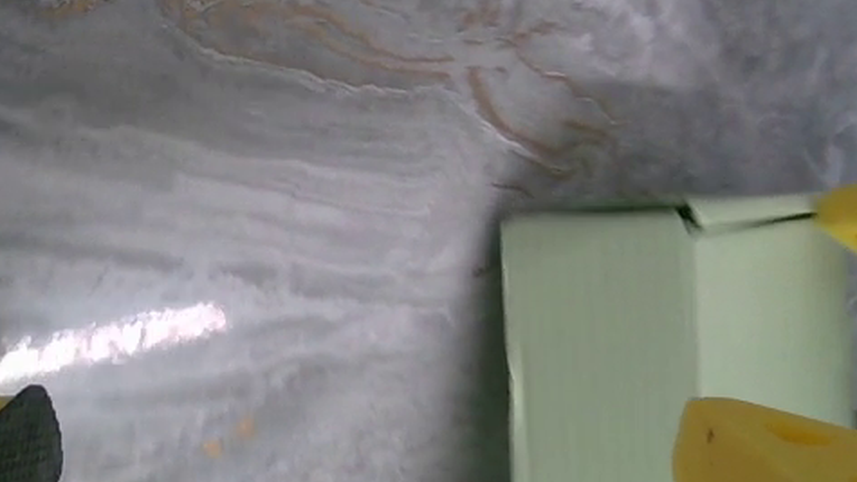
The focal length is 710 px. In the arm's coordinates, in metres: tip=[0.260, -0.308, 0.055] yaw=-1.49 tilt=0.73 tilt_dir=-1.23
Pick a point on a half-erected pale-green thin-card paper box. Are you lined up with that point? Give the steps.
Half-erected pale-green thin-card paper box: at (639, 309)
Spot straight below the gripper: (199, 319)
Offset right in the image ≈ 0.084 m
Offset up in the image ≈ -0.012 m
Image right, in the arm's axes = (cos(yaw), sin(yaw)) = (cos(-1.49), sin(-1.49)) = (0.081, -0.997)
Image up, in the arm's axes = (-sin(yaw), cos(yaw)) = (0.997, 0.081)
Move = offset right × image right + offset up × image up = 0.084 × (0.081, -0.997) + (-0.012) × (0.997, 0.081) = (-0.005, -0.085) m
Target = tip + move = (0.260, -0.308) + (-0.005, -0.085) = (0.255, -0.393) m
Length of the move = √((-0.005)² + (-0.085)²) = 0.085 m
Lined up (within 0.02 m)? 0.085 ≥ 0.02, so no
